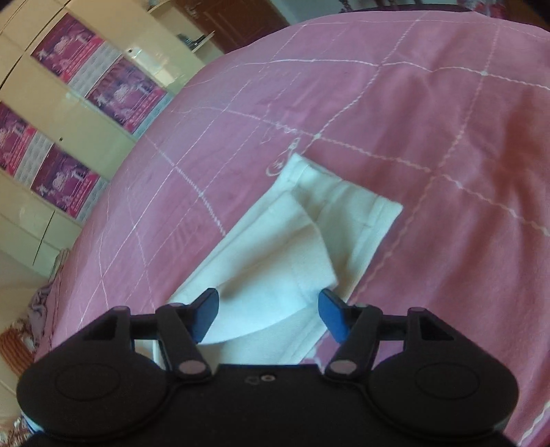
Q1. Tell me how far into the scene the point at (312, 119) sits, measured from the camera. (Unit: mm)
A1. around 279 mm

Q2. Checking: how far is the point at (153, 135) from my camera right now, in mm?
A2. around 834 mm

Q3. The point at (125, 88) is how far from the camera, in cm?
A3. around 131.8 cm

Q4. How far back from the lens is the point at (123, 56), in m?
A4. around 1.191 m

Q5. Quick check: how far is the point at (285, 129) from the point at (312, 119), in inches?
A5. around 1.4 in

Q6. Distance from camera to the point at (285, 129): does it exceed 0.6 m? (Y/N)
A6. N

